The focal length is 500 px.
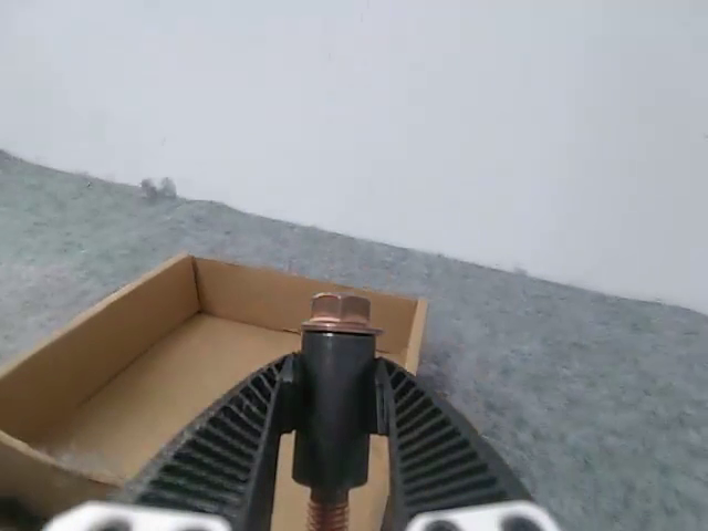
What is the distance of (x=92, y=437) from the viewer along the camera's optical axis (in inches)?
8.67

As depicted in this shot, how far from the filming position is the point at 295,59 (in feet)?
1.389

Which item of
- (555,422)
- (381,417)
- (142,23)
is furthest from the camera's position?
(142,23)

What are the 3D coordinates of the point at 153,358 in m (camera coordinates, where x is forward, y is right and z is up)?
(0.271, -0.115, -0.050)

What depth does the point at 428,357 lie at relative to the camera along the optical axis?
11.93 inches

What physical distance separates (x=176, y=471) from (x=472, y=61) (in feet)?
1.218

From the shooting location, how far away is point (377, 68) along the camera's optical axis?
1.326 feet

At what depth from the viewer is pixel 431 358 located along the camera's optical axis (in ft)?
0.991

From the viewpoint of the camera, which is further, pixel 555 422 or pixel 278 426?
pixel 555 422

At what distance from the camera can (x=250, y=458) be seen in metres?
0.088

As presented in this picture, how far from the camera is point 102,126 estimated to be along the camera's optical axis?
51.5 cm

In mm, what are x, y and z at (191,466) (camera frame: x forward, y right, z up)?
(83, -29, -33)

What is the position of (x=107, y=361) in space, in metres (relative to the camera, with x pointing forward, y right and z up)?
(0.244, -0.125, -0.046)

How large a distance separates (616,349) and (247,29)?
38.3cm

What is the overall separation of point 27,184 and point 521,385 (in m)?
0.510

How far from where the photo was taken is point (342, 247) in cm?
44.0

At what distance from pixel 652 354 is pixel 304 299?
0.758 feet

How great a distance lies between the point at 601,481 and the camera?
0.751ft

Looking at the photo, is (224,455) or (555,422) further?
(555,422)

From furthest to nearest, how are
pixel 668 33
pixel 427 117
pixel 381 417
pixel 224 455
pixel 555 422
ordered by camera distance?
pixel 427 117, pixel 668 33, pixel 555 422, pixel 381 417, pixel 224 455

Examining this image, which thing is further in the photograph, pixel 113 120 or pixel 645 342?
pixel 113 120

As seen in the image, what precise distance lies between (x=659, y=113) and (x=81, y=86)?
1.714 ft

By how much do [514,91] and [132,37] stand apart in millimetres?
350
